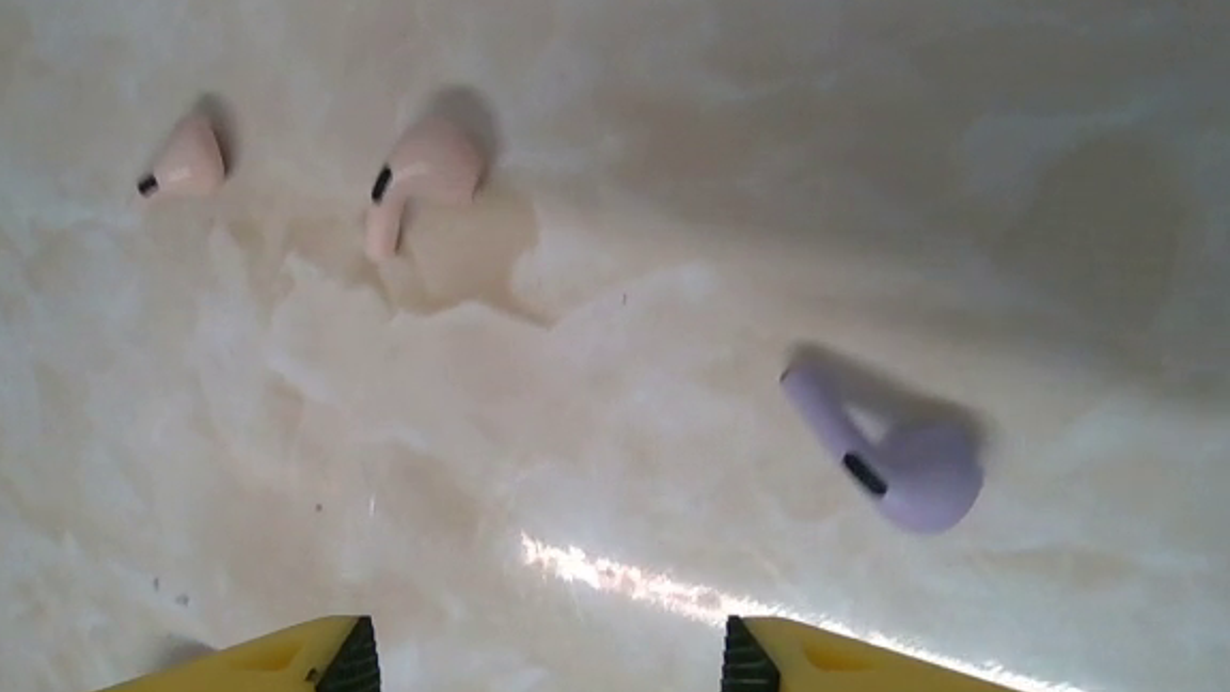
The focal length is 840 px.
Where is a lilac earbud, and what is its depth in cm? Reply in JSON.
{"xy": [923, 475], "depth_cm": 13.3}
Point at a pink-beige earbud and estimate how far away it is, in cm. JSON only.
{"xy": [434, 165], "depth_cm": 14.8}
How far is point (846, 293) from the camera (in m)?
0.133
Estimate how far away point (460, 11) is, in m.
0.152
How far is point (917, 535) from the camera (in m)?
0.135
